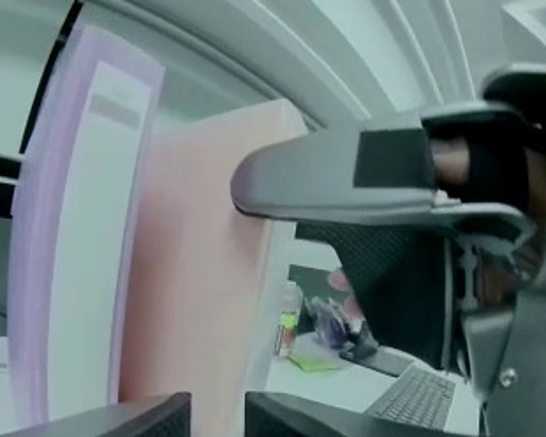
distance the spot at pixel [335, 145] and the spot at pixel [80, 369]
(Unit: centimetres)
12.0 centimetres
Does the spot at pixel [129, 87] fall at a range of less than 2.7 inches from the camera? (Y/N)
N
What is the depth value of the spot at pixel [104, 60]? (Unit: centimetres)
That's 7.9 centimetres.
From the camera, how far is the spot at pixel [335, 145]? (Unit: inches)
3.5 inches, roughly.
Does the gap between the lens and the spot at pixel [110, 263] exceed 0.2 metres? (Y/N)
N
